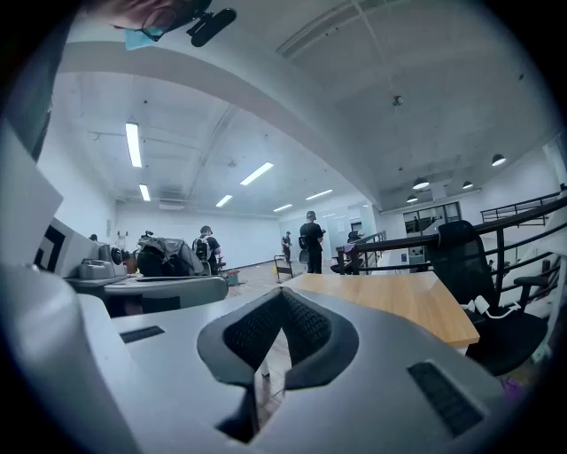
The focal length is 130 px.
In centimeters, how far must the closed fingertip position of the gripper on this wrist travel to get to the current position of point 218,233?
650.9

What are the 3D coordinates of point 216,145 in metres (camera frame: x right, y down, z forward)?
(-1.696, -1.951, 2.852)

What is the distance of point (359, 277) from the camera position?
1032 millimetres

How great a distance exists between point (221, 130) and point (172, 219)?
4.629m

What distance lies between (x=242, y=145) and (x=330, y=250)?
5144 millimetres

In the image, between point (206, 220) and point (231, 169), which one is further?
point (206, 220)

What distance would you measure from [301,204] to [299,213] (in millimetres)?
500

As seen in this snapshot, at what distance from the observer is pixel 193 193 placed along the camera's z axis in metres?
4.808

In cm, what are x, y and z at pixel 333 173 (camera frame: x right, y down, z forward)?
(195.0, -200.2, 493.4)

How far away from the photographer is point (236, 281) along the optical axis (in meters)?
3.896

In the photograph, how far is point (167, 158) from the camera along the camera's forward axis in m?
2.629

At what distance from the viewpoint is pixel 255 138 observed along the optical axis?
291.7cm

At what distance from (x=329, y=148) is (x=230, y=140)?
2.499 m

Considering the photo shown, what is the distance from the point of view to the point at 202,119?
1.940m

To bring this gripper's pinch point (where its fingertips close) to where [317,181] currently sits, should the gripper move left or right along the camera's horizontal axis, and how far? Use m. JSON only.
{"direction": "right", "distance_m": 1.435}

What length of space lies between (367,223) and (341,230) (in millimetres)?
1123

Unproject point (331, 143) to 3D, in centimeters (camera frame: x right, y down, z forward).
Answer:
(63.1, -107.5, 156.7)

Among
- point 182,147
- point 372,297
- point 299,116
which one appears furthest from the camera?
point 182,147

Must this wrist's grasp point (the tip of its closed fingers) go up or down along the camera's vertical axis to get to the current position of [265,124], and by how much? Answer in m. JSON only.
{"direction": "up", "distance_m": 2.250}

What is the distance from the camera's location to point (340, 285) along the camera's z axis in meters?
0.953

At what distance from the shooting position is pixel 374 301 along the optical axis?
603mm

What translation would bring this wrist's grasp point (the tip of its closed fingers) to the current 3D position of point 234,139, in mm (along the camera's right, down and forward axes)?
(-1202, -2085, 2694)

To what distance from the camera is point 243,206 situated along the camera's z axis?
6619 mm

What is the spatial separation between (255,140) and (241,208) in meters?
4.055

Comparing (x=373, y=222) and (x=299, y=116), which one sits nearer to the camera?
(x=299, y=116)

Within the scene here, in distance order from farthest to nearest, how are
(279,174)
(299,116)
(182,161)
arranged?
(279,174), (182,161), (299,116)
